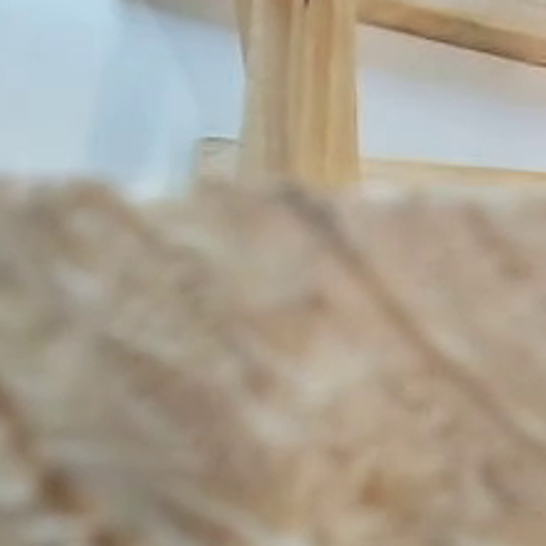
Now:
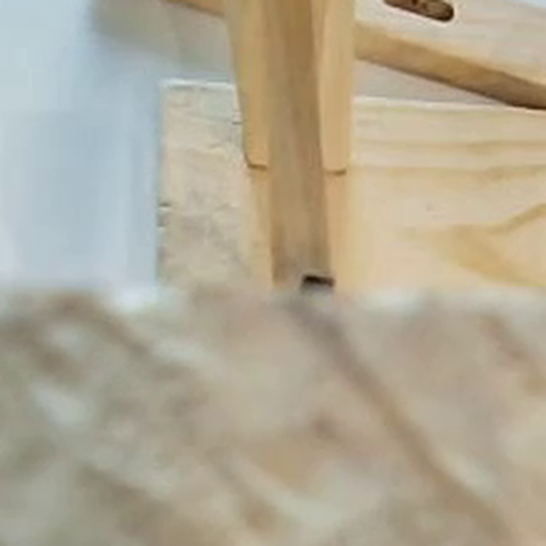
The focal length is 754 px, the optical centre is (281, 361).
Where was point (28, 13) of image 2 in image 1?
out of view
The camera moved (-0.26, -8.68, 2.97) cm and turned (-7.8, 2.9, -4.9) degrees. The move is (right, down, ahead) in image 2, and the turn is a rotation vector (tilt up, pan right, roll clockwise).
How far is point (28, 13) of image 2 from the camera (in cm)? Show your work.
In image 1: out of view, so can't triangulate
Estimated depth ≈ 27.8 cm
